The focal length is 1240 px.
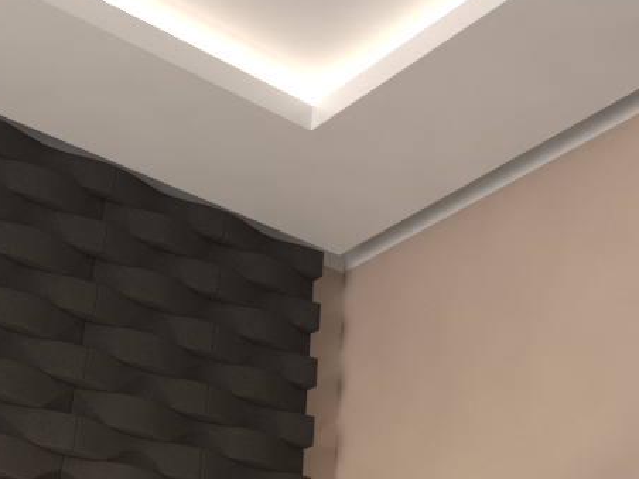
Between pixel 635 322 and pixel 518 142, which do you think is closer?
pixel 635 322

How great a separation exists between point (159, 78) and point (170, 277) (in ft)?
2.20

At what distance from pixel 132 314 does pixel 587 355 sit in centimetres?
134

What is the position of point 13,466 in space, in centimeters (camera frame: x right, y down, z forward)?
(-77, 58, 336)

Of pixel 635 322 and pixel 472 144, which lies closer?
pixel 635 322

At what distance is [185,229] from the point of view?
3.99 m

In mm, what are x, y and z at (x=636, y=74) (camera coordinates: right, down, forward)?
(874, -457, 3348)

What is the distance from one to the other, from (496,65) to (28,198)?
1.39 m

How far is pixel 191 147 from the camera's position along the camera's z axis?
150 inches

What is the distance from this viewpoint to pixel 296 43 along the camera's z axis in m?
3.62

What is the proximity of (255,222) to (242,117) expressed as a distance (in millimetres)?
714

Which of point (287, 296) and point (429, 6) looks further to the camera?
point (287, 296)

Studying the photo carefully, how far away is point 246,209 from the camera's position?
13.5 feet

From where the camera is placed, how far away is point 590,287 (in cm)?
344

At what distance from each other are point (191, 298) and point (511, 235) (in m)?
1.00

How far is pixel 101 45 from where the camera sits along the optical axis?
3393mm

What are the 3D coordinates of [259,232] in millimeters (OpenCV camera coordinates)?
(-194, -25, 4218)

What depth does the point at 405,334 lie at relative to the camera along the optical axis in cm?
407

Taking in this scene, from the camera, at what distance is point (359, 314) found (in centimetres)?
431

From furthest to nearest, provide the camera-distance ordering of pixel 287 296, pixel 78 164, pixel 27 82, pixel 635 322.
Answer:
pixel 287 296
pixel 78 164
pixel 27 82
pixel 635 322

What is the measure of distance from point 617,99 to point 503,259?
2.07 ft

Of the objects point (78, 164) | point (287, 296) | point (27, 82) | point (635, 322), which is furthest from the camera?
point (287, 296)

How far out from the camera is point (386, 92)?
350 cm
